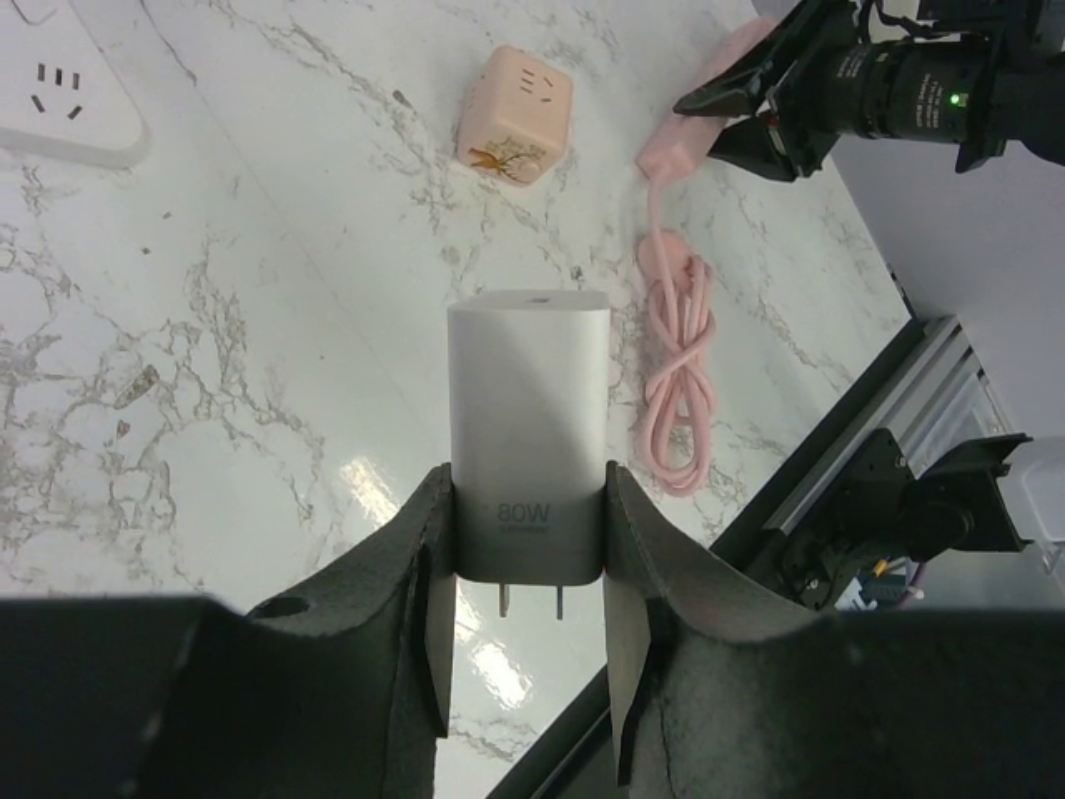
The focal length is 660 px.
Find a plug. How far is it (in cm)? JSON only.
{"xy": [530, 400], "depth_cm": 12.3}
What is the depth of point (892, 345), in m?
0.666
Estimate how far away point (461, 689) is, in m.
0.382
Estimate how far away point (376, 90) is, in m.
0.412
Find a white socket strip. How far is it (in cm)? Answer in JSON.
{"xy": [59, 100], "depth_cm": 29.6}
